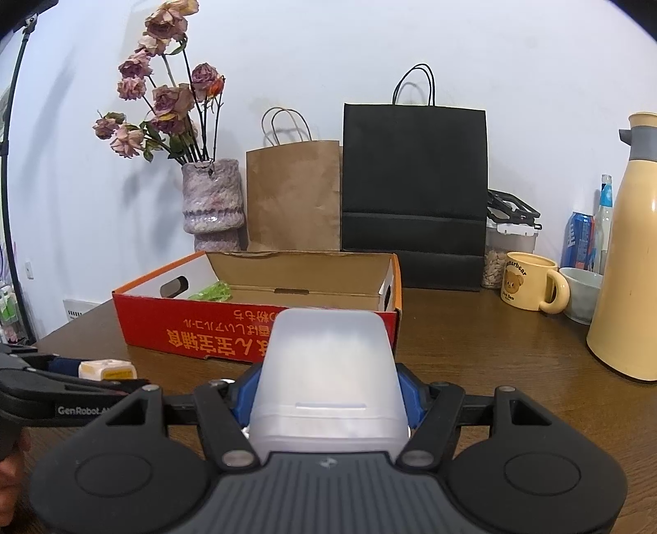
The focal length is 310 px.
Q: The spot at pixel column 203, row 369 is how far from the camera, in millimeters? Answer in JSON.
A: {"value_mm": 286}
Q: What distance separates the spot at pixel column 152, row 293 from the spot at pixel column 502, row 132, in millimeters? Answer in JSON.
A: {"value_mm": 702}
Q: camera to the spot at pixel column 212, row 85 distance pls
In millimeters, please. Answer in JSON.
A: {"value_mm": 366}
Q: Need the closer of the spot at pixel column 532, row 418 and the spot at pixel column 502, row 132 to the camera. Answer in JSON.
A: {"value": "spot at pixel column 532, row 418"}
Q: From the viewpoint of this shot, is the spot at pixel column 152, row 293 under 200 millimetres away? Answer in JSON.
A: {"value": false}
